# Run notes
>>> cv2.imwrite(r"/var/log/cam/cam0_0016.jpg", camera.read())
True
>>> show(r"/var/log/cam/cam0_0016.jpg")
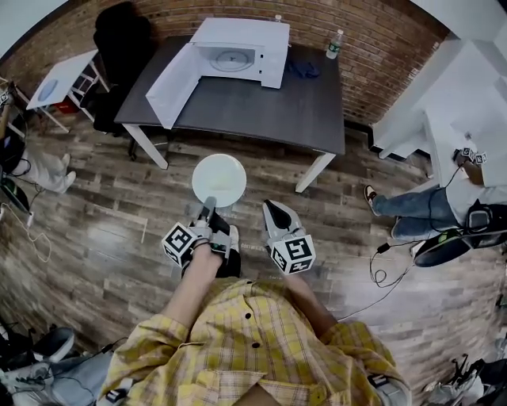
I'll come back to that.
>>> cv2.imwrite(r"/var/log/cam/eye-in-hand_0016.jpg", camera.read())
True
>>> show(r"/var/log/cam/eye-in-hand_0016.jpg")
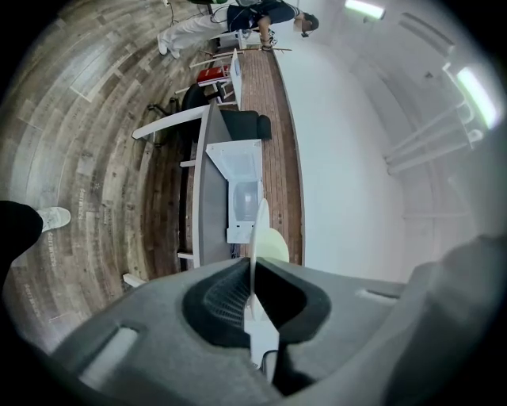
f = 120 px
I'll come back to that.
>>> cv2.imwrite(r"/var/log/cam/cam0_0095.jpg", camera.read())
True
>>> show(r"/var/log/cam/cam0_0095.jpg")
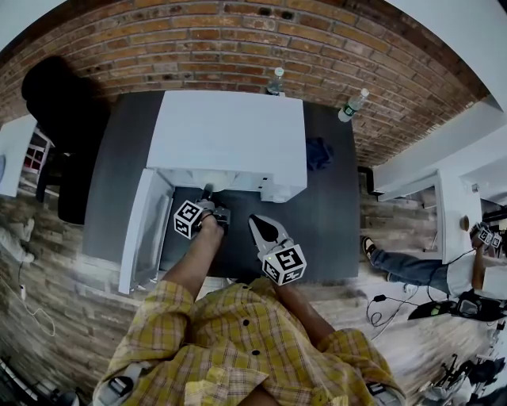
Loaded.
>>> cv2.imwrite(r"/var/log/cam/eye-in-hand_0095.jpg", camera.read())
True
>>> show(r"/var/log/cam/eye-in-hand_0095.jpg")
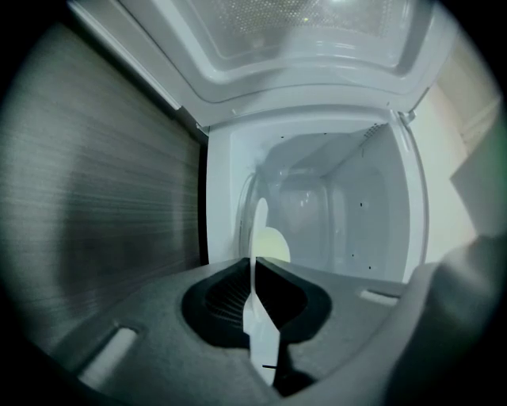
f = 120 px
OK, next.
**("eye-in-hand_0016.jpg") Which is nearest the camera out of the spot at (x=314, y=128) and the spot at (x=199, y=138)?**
spot at (x=199, y=138)

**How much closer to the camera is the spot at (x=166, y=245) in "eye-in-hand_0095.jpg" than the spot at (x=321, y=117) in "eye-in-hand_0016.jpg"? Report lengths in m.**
1.14

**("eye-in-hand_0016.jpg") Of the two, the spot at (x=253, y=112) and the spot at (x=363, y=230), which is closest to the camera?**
spot at (x=363, y=230)

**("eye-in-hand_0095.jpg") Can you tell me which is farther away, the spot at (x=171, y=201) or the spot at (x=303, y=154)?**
spot at (x=303, y=154)

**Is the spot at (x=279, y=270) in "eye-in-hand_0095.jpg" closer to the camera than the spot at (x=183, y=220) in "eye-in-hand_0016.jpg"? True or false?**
True

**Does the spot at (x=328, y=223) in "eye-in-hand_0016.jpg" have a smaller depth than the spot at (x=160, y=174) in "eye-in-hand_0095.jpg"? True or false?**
False

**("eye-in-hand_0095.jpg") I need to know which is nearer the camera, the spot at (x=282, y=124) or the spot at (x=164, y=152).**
spot at (x=164, y=152)

